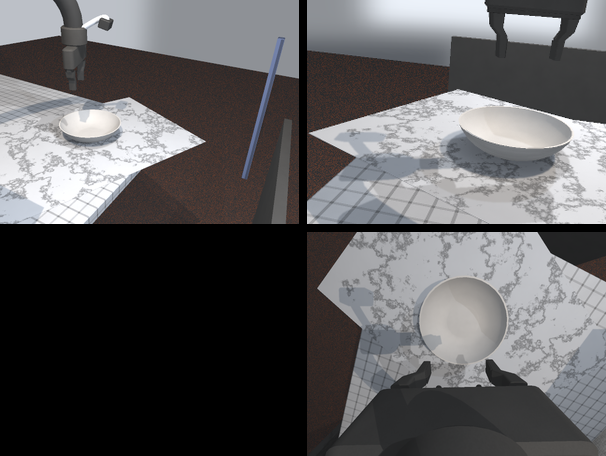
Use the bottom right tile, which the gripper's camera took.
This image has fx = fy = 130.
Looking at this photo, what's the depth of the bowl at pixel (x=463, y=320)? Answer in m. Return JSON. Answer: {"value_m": 0.308}
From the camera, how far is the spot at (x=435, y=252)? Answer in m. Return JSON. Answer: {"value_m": 0.273}
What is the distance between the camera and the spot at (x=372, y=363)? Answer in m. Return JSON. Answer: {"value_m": 0.350}
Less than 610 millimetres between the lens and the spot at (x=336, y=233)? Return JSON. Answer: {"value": false}
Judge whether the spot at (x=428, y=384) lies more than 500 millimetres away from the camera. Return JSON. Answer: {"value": false}
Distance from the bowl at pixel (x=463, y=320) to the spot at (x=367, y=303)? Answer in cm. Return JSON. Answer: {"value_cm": 22.2}
